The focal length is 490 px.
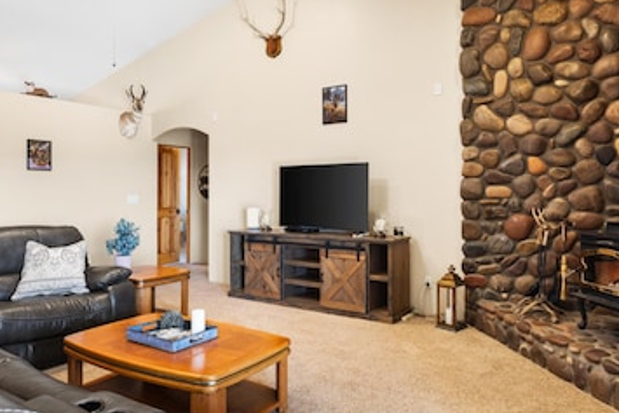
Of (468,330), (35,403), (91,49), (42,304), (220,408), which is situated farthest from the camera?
(91,49)

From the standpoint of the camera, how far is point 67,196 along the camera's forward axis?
565cm

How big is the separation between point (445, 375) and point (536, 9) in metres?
3.06

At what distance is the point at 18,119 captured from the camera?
5.21m

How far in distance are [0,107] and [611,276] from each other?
18.5 ft

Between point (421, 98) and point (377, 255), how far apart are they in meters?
1.54

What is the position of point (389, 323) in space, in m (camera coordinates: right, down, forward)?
(0.73, 1.03, 4.36)

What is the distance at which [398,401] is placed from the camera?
2820 millimetres

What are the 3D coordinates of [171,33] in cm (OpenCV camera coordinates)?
(-172, -220, 628)

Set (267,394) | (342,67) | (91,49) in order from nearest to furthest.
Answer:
1. (267,394)
2. (342,67)
3. (91,49)

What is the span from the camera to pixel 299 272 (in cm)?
524

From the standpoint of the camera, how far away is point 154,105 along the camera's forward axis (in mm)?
6612

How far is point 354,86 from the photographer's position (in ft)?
16.2

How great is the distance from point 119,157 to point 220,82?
1.55m

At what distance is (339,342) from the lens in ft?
12.8

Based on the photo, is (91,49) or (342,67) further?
(91,49)

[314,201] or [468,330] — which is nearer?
[468,330]

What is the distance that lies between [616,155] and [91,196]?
5.39 metres

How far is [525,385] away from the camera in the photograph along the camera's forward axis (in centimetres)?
298

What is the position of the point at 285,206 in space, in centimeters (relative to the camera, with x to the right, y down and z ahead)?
(-24, -1, 530)

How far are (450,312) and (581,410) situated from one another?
157 centimetres

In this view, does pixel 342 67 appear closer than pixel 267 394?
No

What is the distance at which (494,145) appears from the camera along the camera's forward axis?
13.8 ft
